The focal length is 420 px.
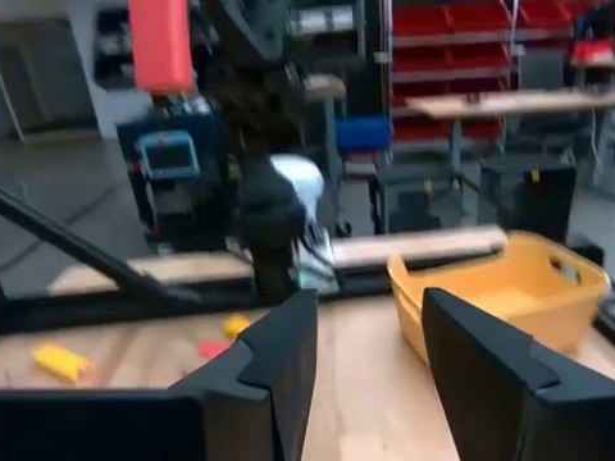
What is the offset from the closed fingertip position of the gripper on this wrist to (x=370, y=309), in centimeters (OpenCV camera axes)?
(6.3, 8.1, 41.6)

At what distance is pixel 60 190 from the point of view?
3.929 meters

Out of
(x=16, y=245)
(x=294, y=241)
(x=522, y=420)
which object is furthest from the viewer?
(x=16, y=245)

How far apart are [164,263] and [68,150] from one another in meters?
5.400

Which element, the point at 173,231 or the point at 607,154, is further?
the point at 607,154

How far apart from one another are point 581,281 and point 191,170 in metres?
2.368

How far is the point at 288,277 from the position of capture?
54.1 cm

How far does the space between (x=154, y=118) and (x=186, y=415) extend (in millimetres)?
2685

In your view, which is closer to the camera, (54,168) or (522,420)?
(522,420)

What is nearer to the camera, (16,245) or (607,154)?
(16,245)

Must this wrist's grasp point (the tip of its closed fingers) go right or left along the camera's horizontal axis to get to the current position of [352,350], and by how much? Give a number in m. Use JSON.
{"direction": "right", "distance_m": 0.033}

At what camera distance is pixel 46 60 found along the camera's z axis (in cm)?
485.6

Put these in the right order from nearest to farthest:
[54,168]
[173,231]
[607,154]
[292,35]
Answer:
[292,35]
[173,231]
[607,154]
[54,168]

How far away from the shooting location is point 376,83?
380.9cm

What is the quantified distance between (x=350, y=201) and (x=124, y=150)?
1.612m

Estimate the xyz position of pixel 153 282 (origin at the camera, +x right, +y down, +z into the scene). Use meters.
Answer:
(-0.195, 0.066, 0.538)

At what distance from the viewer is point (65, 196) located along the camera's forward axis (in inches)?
146.55

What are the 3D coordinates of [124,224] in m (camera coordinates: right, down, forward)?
(-1.350, -0.042, 3.163)

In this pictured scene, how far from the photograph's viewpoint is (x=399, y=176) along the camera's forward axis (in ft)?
7.760

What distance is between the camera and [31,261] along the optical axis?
286.9cm

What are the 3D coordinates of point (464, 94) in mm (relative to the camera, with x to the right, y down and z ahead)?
(1484, -1289, 3807)

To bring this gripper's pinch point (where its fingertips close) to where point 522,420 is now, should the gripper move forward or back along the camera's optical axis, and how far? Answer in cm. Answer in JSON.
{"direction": "back", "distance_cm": 5.0}

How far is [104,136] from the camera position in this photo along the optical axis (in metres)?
5.268

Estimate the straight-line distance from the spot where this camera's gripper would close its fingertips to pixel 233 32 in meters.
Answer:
0.191

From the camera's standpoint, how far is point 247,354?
68 millimetres

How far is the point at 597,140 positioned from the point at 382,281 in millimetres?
3532

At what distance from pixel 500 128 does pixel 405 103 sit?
0.863 m
